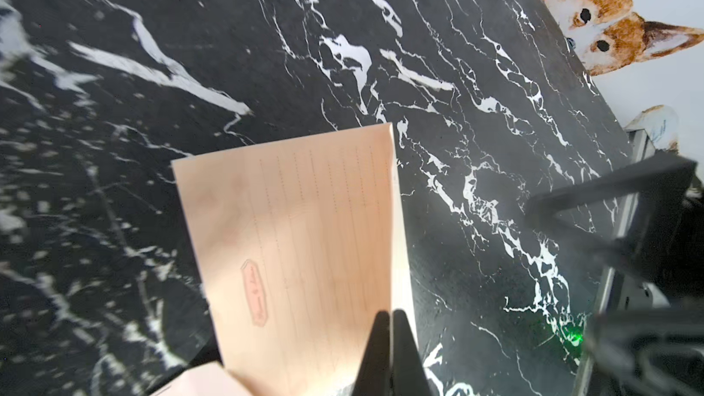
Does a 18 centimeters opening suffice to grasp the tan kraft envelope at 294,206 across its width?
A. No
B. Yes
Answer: B
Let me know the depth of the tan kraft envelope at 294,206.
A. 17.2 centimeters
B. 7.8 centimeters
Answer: A
